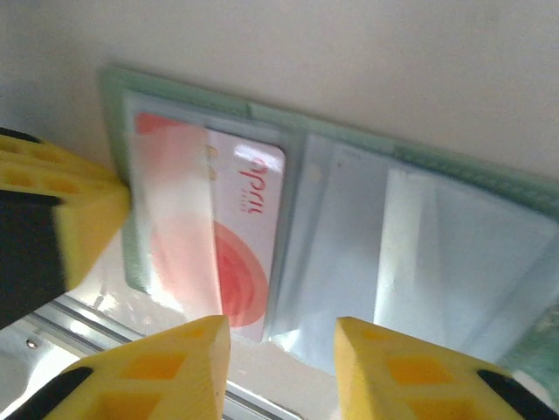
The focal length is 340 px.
<question>What depth does the camera see the point at <249, 353> at?
A) 8 centimetres
B) 17 centimetres</question>
<answer>B</answer>
<question>Pick the farther one: the point at <409, 346> or the point at <146, 171>.
A) the point at <146, 171>
B) the point at <409, 346></question>
<answer>A</answer>
<question>Which is farther from the spot the photo was taken from, the point at <156, 375> or the point at <254, 283>?
A) the point at <156, 375>
B) the point at <254, 283></question>
<answer>B</answer>
